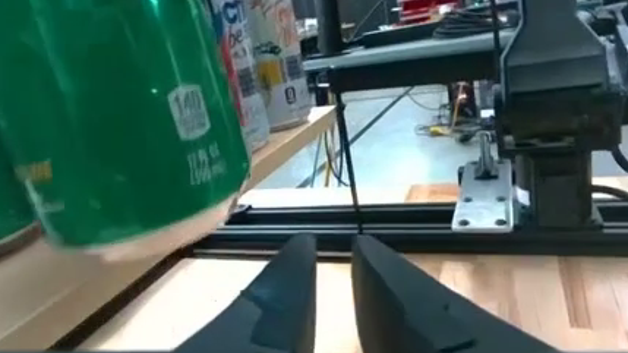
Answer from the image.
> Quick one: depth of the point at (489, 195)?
Its depth is about 47.3 centimeters.
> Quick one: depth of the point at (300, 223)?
Its depth is about 51.0 centimeters.
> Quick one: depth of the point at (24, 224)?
Its depth is about 19.3 centimeters.
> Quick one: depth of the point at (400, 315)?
Its depth is about 7.3 centimeters.
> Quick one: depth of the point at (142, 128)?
Its depth is about 11.1 centimeters.
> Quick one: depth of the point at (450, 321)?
Its depth is about 6.6 centimeters.
